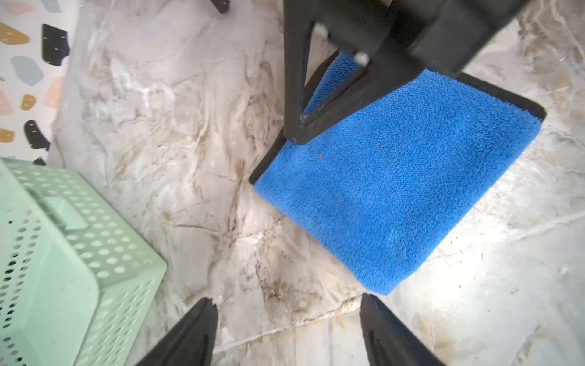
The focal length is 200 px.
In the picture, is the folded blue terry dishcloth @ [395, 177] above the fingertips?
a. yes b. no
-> a
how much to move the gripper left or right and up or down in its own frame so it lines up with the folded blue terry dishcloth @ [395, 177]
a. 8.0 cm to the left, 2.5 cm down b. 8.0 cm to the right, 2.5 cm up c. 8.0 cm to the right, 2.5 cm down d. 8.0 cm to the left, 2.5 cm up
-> b
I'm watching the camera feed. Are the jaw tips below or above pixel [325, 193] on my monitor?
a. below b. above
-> a
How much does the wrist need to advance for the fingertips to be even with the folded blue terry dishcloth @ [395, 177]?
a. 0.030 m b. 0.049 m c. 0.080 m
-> c
